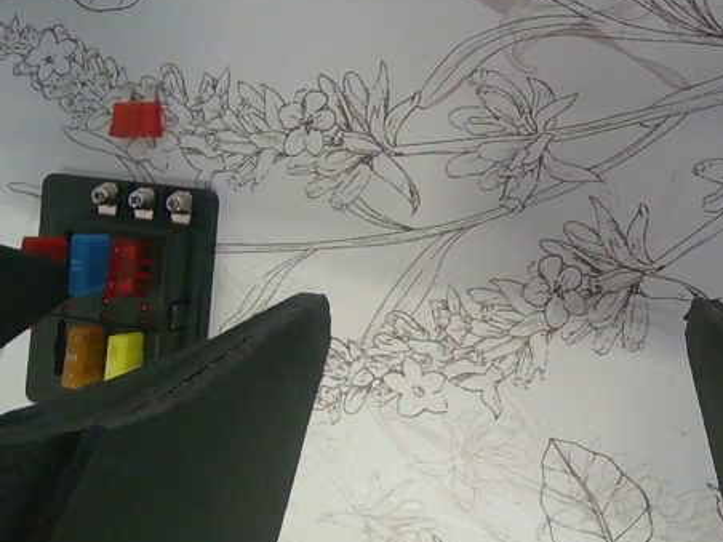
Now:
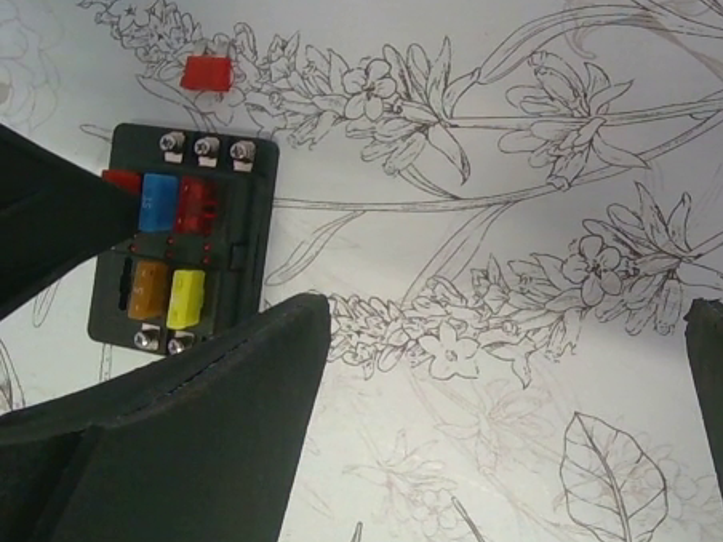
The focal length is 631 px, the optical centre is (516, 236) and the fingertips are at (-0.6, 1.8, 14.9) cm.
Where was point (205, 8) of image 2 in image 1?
[128, 51]
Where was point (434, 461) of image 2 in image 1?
[411, 501]
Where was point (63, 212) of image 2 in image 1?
out of view
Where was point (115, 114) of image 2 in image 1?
[43, 167]
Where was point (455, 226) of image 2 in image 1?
[409, 258]
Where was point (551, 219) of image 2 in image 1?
[507, 243]
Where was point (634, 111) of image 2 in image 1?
[582, 123]
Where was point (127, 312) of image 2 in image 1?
[61, 380]
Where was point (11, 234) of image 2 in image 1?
out of view
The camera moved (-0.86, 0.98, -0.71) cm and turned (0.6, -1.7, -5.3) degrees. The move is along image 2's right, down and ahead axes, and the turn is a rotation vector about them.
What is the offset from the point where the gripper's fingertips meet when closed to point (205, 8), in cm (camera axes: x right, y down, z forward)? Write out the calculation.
In image 1: (128, 51)
Lens distortion: small
Without the rotation = (128, 51) rotated by (-0.6, 1.7, 5.3) degrees = (172, 28)
Shift in x = 172 - 205 = -33 px
Pixels from centre = 172 - 516 = -344 px
Depth = (focal length * move right - pixels from centre * move ahead) / shift = (631 * (-0.86) - (-344) * (-0.71)) / (-33) = (-542.66 - 244.24) / (-33) = -786.9 / (-33) = 23.8 cm
Right of the camera ≈ -11.9 cm
Down from the camera ≈ -8.7 cm
From the fingertips = (right, down, depth) - fingertips = (-11.9, -8.7, 23.8) - (-0.6, 1.8, 14.9) = (-11.3, -10.5, 8.9) cm
Between the fingers? no
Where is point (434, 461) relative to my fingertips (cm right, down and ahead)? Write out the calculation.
In image 1: (411, 501)
Lens distortion: small
Without the rotation = (411, 501) rotated by (-0.6, 1.7, 5.3) degrees = (405, 497)
Shift in y = 497 - 461 = 36 px
Pixels from centre = 497 - 236 = 261 px
Depth = (focal length * move down - pixels from centre * move ahead) / shift = (631 * 0.98 - 261 * (-0.71)) / 36 = (618.38 - (-185.31)) / 36 = 803.69 / 36 = 22.3 cm
Right of the camera = (x - centre x) * depth / focal length = (434 - 516) * 22.3 / 631 = -2.9 cm
Down from the camera = (y - centre y) * depth / focal length = (461 - 236) * 22.3 / 631 = 8.0 cm
From the fingertips = (right, down, depth) - fingertips = (-2.9, 8.0, 22.3) - (-0.6, 1.8, 14.9) = (-2.3, 6.2, 7.4) cm
Between the fingers? no
